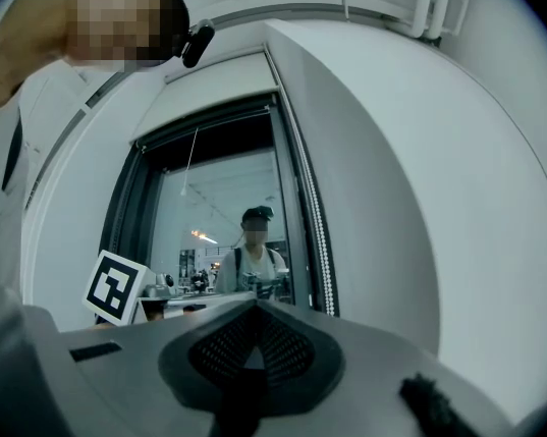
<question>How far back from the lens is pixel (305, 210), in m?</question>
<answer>0.363 m</answer>
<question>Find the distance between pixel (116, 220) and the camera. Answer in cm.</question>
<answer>43.9 cm</answer>
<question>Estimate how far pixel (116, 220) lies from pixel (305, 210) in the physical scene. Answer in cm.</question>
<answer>70.5 cm</answer>
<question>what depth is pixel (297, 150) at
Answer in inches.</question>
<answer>15.5 in</answer>
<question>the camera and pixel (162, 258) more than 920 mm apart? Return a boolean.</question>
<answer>False</answer>
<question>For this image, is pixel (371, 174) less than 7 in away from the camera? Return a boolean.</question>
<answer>True</answer>
